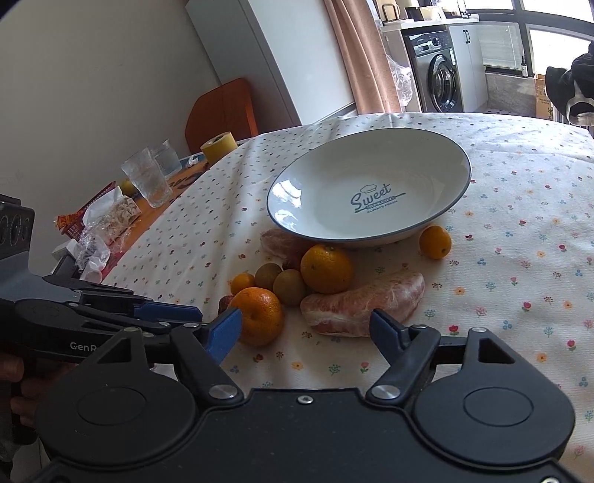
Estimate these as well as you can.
- depth of point (x=299, y=272): 21 cm
- further back: point (x=317, y=291) or point (x=88, y=267): point (x=88, y=267)
- farther from lens, point (x=185, y=261) or point (x=137, y=115): point (x=137, y=115)
- sensor-to-point (x=319, y=231) distance: 26 cm
- point (x=485, y=149) depth: 28 cm
- spatial distance point (x=485, y=149) to point (x=185, y=261): 40 cm
